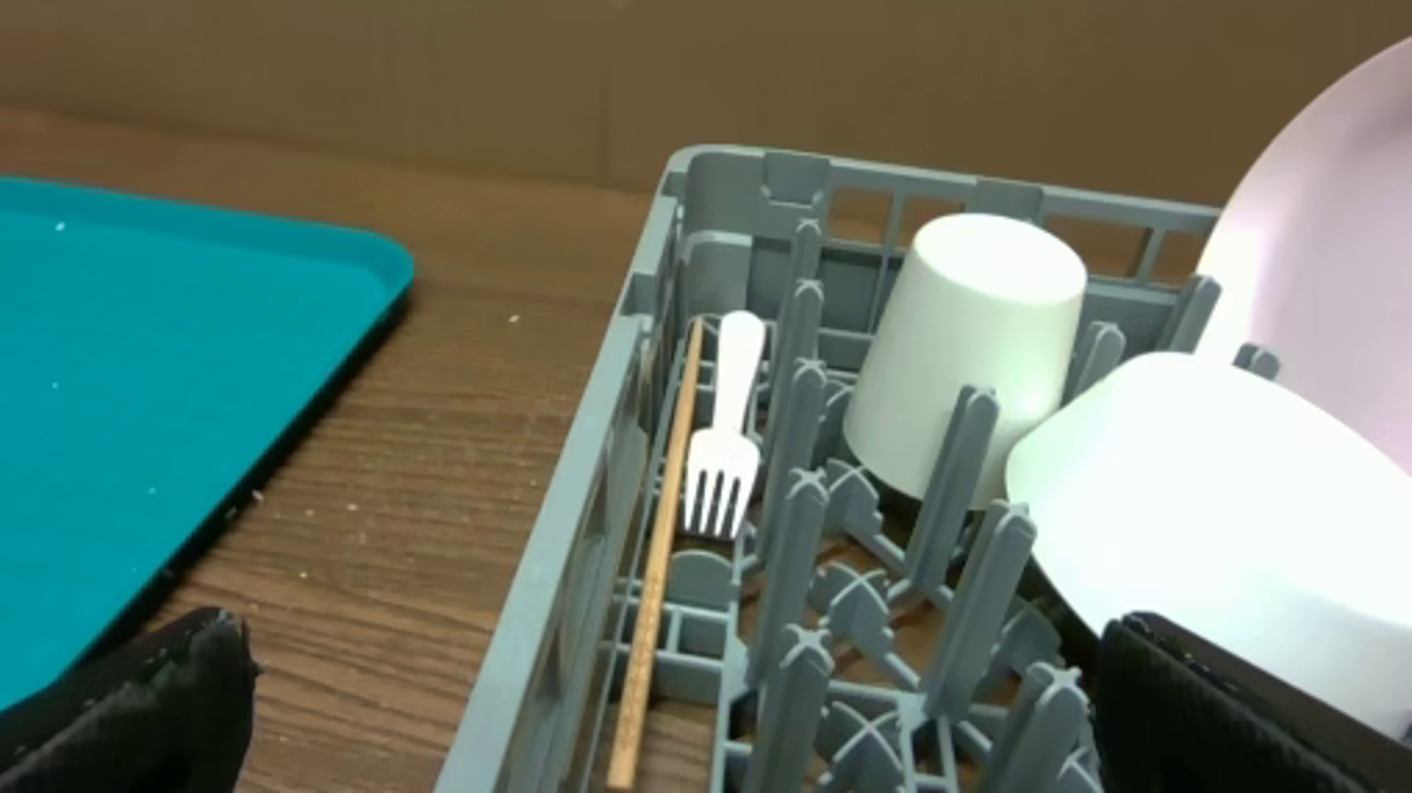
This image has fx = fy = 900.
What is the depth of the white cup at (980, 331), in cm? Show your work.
Physical size ≈ 10.2 cm
Edges: (916, 498), (1023, 224)
Size in the image = √((1023 - 916)² + (498 - 224)²) = 294 px
Distance from the camera = focal length · physical size / size in the image = 900 · 10.2 / 294 = 31.2 cm
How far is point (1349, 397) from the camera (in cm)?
31.8
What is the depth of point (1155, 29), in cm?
51.5
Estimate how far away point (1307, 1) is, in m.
0.496
